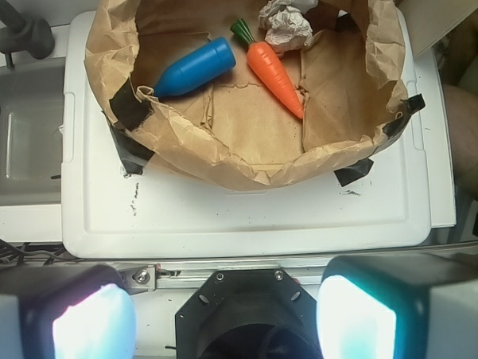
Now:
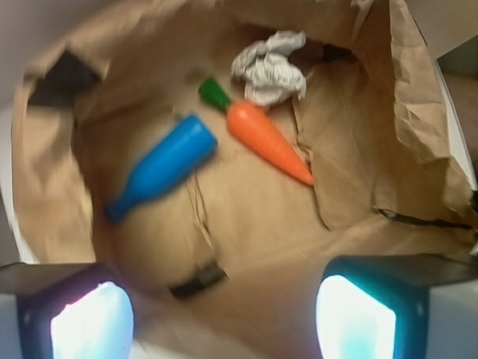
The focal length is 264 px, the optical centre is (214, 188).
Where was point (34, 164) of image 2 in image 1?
[111, 12]
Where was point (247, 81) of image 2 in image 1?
[269, 27]
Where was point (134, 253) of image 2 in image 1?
hidden
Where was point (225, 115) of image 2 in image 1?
[247, 51]
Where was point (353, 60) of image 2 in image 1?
[356, 31]
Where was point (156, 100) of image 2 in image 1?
[198, 28]
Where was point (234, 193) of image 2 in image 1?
[239, 112]
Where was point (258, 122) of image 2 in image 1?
[270, 57]
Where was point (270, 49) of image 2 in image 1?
[289, 1]
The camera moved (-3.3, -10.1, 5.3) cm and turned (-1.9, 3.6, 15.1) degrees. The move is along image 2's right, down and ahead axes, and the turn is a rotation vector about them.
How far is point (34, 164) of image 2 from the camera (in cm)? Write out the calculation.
Same point in image 1: (111, 12)
Lens distortion: too large to triangulate
Depth by eye ≈ 12.6 cm
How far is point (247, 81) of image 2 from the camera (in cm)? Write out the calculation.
Same point in image 1: (269, 27)
Lens distortion: too large to triangulate
Depth by eye ≈ 21.5 cm
